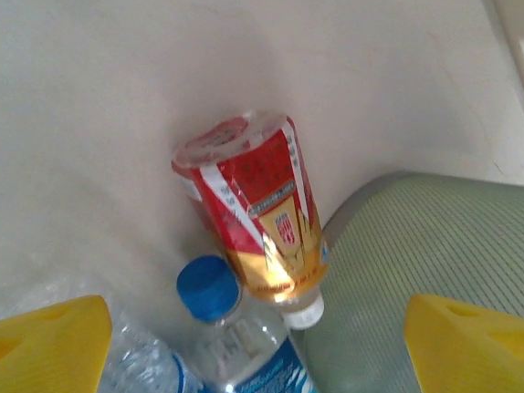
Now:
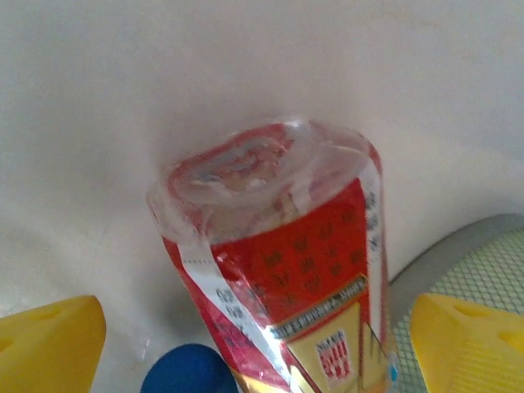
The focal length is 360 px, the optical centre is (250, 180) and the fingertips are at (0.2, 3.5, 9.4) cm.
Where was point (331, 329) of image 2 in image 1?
[280, 211]
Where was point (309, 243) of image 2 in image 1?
[262, 161]
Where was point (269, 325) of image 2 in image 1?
[249, 205]
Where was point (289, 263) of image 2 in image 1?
[254, 170]
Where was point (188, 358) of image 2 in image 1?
[202, 262]
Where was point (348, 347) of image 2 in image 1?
[291, 223]
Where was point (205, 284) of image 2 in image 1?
[215, 187]
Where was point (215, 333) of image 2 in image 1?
[221, 222]
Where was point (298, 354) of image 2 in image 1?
[265, 224]
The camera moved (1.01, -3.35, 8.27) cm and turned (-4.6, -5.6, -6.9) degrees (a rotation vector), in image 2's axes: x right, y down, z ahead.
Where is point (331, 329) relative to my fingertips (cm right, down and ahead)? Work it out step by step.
Match in image 1: (280, 211)
Lens distortion: small
Without the rotation = (280, 211) rotated by (4.6, 5.6, 6.9) degrees = (313, 188)
Disparity in y = 188 - 329 = -141 px
Pixels from centre = 188 - 180 = 8 px
Depth = (focal length * move down - pixels from centre * move ahead) / disparity = (360 * (-3.35) - 8 * 8.27) / (-141) = (-1206 - 66.16) / (-141) = -1272.16 / (-141) = 9.0 cm
Right of the camera = (x - centre x) * depth / focal length = (331 - 250) * 9.0 / 360 = 2.0 cm
Down from the camera = (y - centre y) * depth / focal length = (329 - 180) * 9.0 / 360 = 3.7 cm
From the fingertips = (right, down, depth) - fingertips = (2.0, 3.7, 9.0) - (0.2, 3.5, 9.4) = (1.8, 0.2, -0.4) cm
If I closed now, would that point be between the fingertips? yes
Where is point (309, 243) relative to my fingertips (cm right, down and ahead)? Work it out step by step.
Match in image 1: (262, 161)
Lens distortion: small
Without the rotation = (262, 161) rotated by (4.6, 5.6, 6.9) degrees = (302, 135)
Disparity in y = 135 - 243 = -108 px
Pixels from centre = 135 - 180 = -45 px
Depth = (focal length * move down - pixels from centre * move ahead) / disparity = (360 * (-3.35) - (-45) * 8.27) / (-108) = (-1206 - (-372.15)) / (-108) = -833.85 / (-108) = 7.7 cm
Right of the camera = (x - centre x) * depth / focal length = (309 - 250) * 7.7 / 360 = 1.3 cm
Down from the camera = (y - centre y) * depth / focal length = (243 - 180) * 7.7 / 360 = 1.3 cm
From the fingertips = (right, down, depth) - fingertips = (1.3, 1.3, 7.7) - (0.2, 3.5, 9.4) = (1.1, -2.2, -1.7) cm
If I closed now, would that point be between the fingertips? no
